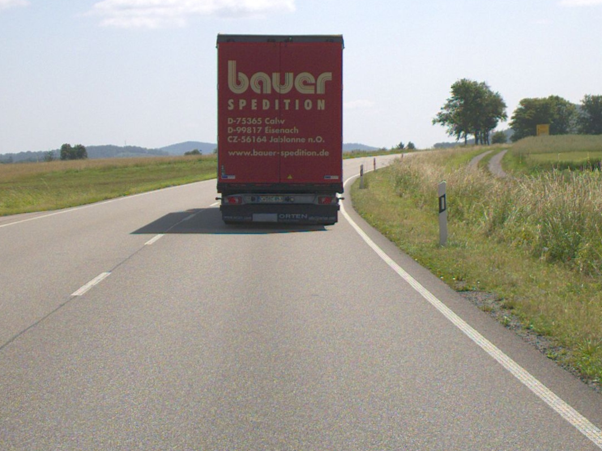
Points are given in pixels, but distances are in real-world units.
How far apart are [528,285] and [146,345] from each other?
8.11 meters

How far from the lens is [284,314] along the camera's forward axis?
61.2 ft

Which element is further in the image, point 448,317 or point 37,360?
point 448,317

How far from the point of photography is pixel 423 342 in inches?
632

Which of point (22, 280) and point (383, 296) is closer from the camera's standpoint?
point (383, 296)

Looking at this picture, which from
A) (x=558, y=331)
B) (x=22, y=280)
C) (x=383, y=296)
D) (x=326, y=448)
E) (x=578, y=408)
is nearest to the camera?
(x=326, y=448)

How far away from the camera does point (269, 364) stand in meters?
14.2

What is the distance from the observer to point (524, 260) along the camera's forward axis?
27.5m

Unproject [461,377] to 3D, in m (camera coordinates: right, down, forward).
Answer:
(1.11, 1.05, 13.49)

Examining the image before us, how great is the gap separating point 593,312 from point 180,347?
5.02 m

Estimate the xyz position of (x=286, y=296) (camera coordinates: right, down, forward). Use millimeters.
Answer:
(-158, 750, 20631)

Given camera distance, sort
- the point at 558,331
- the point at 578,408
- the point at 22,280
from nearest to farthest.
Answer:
1. the point at 578,408
2. the point at 558,331
3. the point at 22,280

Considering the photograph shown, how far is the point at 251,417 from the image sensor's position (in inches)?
451

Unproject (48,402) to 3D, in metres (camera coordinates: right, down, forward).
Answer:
(-1.56, 1.08, 11.96)

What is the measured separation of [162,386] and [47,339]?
3.31 metres

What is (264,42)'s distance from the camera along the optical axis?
38381mm

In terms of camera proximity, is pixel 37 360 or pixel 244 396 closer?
pixel 244 396

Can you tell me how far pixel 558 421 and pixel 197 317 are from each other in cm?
729

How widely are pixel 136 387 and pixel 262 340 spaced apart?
326cm

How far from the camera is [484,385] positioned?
515 inches

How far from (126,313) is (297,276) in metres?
5.94

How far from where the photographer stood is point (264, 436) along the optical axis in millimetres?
10664

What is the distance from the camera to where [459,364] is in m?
14.4
